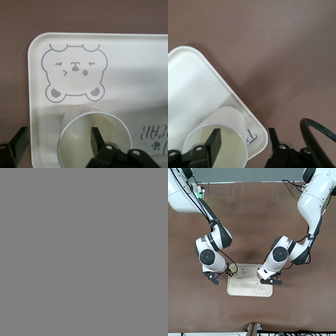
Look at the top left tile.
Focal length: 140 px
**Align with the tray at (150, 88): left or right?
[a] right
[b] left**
a

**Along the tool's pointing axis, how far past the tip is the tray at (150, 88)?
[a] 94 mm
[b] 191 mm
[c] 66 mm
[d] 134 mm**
c

